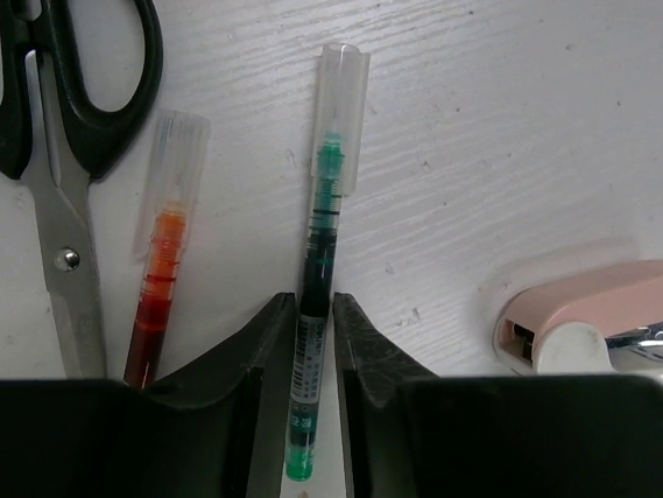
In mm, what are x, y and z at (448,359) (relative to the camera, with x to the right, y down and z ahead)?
(42, 40, 164)

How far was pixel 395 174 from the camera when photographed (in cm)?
15.1

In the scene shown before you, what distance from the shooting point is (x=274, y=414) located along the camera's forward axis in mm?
101

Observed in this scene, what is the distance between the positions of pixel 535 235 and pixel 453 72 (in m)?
0.063

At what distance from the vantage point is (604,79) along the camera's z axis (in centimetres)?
15.8

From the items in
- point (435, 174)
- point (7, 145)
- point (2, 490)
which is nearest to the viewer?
point (2, 490)

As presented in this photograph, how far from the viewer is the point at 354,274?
0.503 ft

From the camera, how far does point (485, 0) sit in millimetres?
147

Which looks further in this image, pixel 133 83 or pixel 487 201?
pixel 487 201

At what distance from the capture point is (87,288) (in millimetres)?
138

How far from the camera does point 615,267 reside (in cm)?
16.6

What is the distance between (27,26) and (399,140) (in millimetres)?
110

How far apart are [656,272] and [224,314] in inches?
5.72

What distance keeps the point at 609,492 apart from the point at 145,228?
136mm

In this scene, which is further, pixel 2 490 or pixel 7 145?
pixel 7 145

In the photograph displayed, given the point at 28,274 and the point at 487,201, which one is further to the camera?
the point at 487,201

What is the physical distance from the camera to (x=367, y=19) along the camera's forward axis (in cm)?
14.1

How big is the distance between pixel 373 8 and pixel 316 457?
15.2cm

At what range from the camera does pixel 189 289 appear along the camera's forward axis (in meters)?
0.145

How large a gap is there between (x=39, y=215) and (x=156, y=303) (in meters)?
0.042

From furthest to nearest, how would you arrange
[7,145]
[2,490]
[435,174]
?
[435,174] > [7,145] > [2,490]

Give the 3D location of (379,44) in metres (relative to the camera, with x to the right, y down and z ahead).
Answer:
(0.015, -0.064, 0.143)

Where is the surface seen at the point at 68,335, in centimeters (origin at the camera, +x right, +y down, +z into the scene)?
(-8.1, 2.7, 13.9)
